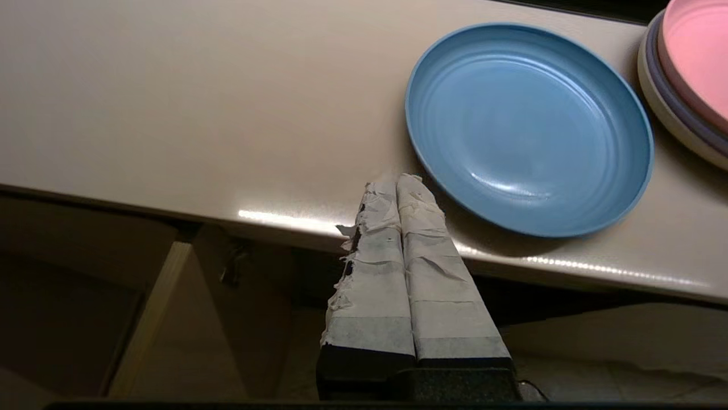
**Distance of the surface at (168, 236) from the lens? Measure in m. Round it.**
Its depth is about 0.31m.

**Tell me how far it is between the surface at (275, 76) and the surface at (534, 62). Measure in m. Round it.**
Straight line: 0.23m.

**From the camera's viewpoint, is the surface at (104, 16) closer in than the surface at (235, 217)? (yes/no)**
No.

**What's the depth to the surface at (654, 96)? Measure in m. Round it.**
Approximately 0.31m.

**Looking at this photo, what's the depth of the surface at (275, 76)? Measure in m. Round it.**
Looks like 0.31m.

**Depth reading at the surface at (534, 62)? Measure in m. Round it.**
About 0.33m from the camera.

